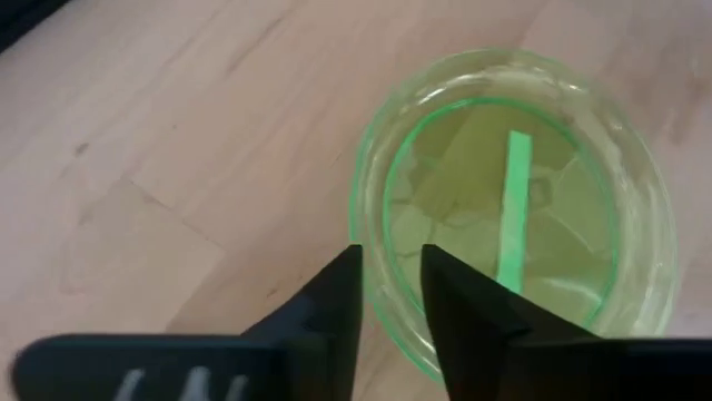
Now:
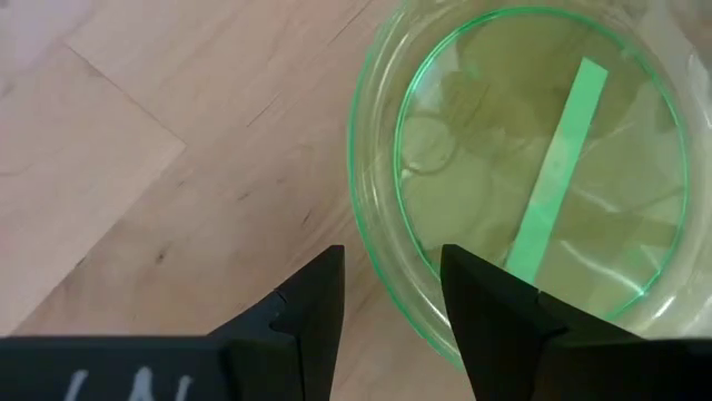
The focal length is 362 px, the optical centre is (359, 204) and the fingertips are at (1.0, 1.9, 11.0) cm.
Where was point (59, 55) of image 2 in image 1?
[124, 188]
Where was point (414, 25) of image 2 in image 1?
[387, 134]
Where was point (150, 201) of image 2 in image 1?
[198, 300]
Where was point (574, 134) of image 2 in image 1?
[518, 194]
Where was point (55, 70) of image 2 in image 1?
[121, 201]
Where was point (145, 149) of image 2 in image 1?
[194, 258]
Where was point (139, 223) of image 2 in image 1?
[190, 319]
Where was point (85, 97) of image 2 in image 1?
[145, 220]
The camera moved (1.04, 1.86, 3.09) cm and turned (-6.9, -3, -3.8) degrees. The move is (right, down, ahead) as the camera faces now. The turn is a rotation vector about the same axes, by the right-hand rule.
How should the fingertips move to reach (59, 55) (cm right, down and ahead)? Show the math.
In image 1: (124, 188)
Lens distortion: small
Corrected for the turn = (124, 188) rotated by (6.9, 3, 3.8) degrees = (150, 130)
Parallax in x = 150 − 59 = 91 px
Pixels from centre = 150 − 359 = -209 px
Depth = (focal length × move right − pixels from centre × move ahead) ÷ parallax = (362 × 1.04 − (-209) × 3.09) ÷ 91 = (376.48 − (-645.81)) ÷ 91 = 1022.29 ÷ 91 = 11.2 cm
Right of the camera = (x − centre x) × depth ÷ focal length = (59 − 359) × 11.2 ÷ 362 = -9.3 cm
Down from the camera = (y − centre y) × depth ÷ focal length = (55 − 204) × 11.2 ÷ 362 = -4.6 cm
From the fingertips = (right, down, depth) − fingertips = (-9.3, -4.6, 11.2) − (1.0, 1.9, 11.0) = (-10.3, -6.5, 0.2) cm
Would the fingertips close on that exact spot? no
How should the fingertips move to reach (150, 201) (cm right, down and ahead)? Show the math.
In image 1: (198, 300)
Lens distortion: small
Corrected for the turn = (198, 300) rotated by (6.9, 3, 3.8) degrees = (219, 243)
Parallax in x = 219 − 150 = 69 px
Pixels from centre = 219 − 359 = -140 px
Depth = (focal length × move right − pixels from centre × move ahead) ÷ parallax = (362 × 1.04 − (-140) × 3.09) ÷ 69 = (376.48 − (-432.6)) ÷ 69 = 809.08 ÷ 69 = 11.7 cm
Right of the camera = (x − centre x) × depth ÷ focal length = (150 − 359) × 11.7 ÷ 362 = -6.8 cm
Down from the camera = (y − centre y) × depth ÷ focal length = (201 − 204) × 11.7 ÷ 362 = -0.1 cm
From the fingertips = (right, down, depth) − fingertips = (-6.8, -0.1, 11.7) − (1.0, 1.9, 11.0) = (-7.8, -2.0, 0.7) cm
Would the fingertips close on that exact spot? no
